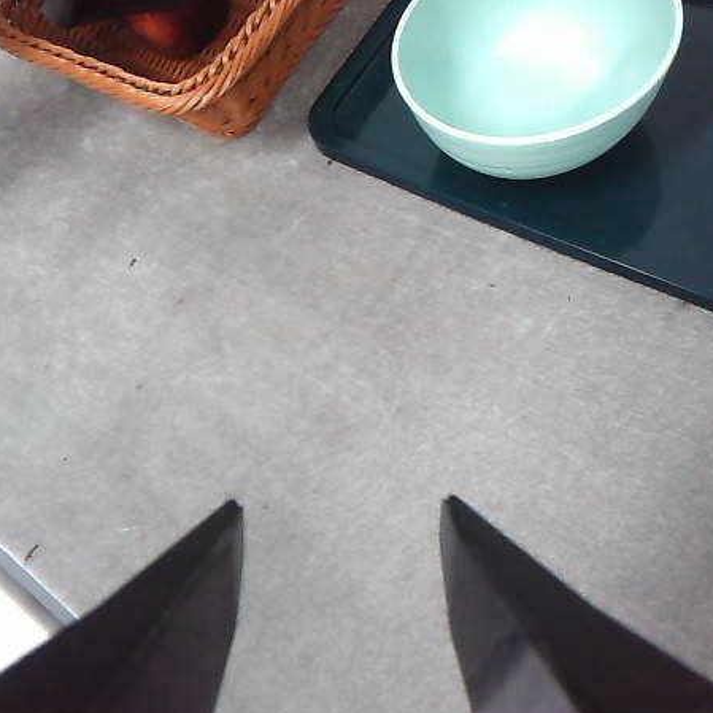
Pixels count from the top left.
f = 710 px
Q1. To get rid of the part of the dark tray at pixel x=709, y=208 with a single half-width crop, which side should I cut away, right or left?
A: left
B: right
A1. B

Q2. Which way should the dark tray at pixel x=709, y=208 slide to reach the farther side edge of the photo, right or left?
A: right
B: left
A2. B

